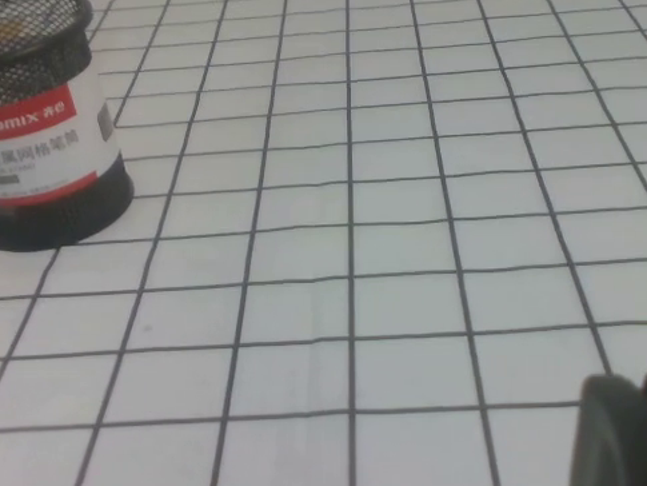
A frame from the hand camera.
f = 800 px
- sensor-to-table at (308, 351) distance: 32.0 cm
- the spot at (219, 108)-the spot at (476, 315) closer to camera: The spot at (476, 315)
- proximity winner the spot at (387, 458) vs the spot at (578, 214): The spot at (387, 458)
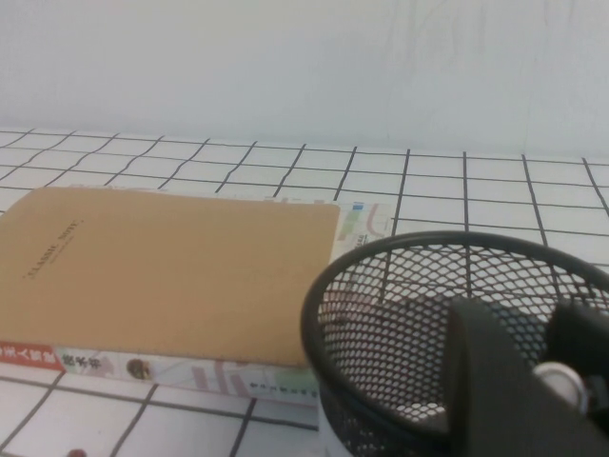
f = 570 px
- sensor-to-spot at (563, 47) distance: 45.8 cm
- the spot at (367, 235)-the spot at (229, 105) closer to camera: The spot at (367, 235)
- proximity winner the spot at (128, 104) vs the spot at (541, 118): The spot at (541, 118)
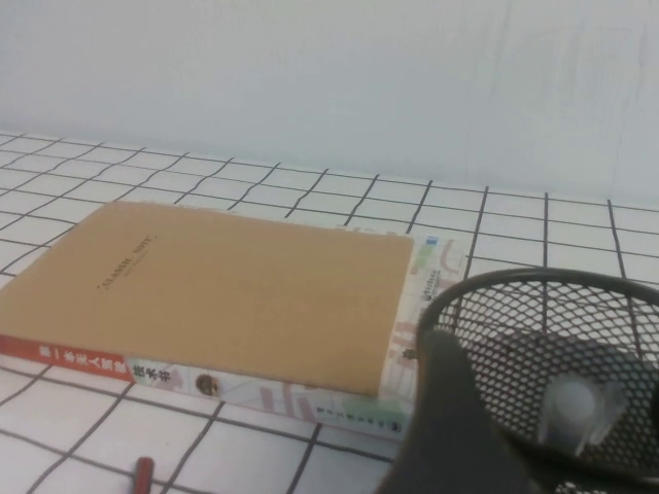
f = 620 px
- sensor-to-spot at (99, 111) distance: 64.3 cm
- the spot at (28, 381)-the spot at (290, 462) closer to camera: The spot at (290, 462)
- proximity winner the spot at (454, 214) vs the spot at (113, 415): The spot at (113, 415)
